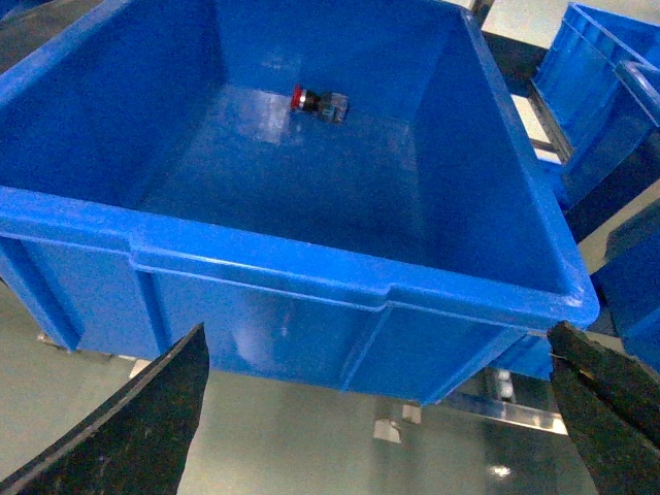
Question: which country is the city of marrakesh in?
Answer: marrakesh is in morocco.

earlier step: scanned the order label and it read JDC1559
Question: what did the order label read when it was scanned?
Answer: the order label read JDC1559.

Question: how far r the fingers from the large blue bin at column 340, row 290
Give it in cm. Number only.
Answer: 9.8

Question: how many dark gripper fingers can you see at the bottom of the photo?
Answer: two

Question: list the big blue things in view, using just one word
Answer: bins

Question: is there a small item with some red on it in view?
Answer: yes, there's a small item with a red end.

